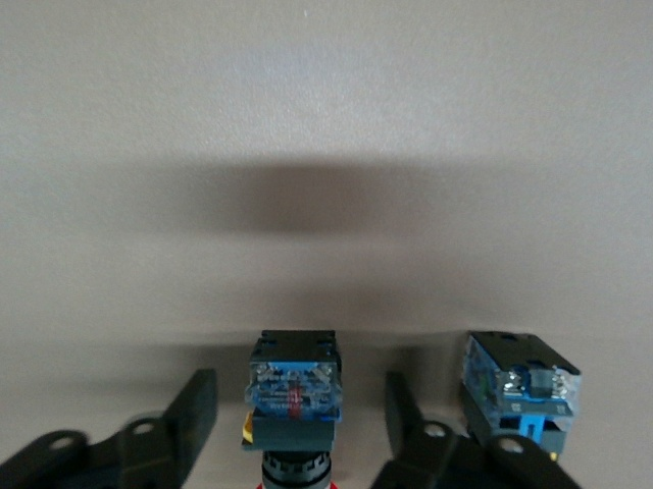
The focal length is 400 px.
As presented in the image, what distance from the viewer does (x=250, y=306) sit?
0.17 meters

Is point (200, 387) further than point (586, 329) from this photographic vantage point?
No

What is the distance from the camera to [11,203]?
0.16 meters

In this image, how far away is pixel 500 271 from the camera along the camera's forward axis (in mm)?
167

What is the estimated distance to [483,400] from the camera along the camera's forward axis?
0.16 meters

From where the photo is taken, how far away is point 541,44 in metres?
0.15

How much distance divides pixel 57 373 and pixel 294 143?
0.484ft

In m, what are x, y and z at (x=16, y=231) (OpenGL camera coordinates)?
(-0.129, 0.006, -0.162)

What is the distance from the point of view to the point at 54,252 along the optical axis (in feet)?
0.54

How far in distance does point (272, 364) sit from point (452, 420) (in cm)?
9.4

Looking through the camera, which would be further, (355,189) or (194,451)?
(355,189)

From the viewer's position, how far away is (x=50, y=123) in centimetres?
15.3

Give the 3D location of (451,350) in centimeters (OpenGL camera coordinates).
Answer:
(5.4, -4.7, -17.4)

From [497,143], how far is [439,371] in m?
0.10

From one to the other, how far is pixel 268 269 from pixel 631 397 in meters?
0.18

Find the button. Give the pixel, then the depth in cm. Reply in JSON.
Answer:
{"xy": [295, 392], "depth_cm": 14.7}

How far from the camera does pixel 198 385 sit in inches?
5.49
